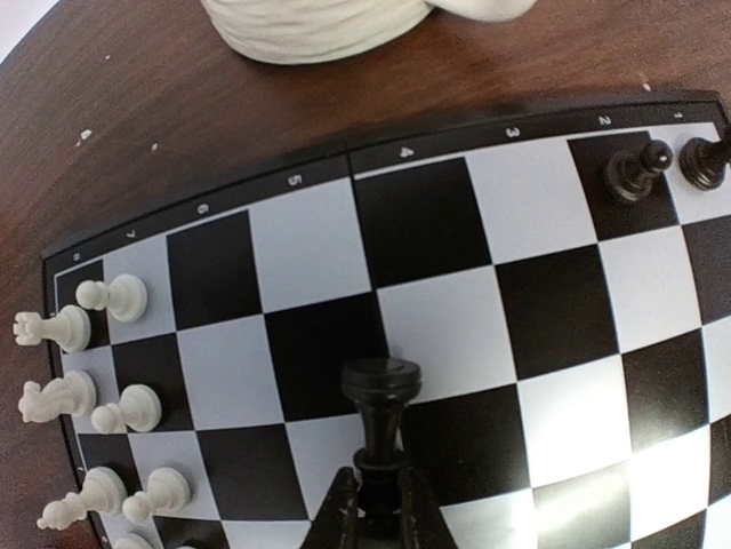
Has the spot at pixel (688, 326) got more than 13 cm of space between it and the camera? (yes/no)
Answer: no
Has the spot at pixel (110, 375) got more than 8 cm of space between it and the camera? (yes/no)
Answer: yes
Has the spot at pixel (263, 65) got more than 8 cm of space between it and the camera? (yes/no)
Answer: yes
Has the spot at pixel (409, 111) got more than 20 cm of space between it and the camera? (yes/no)
Answer: no
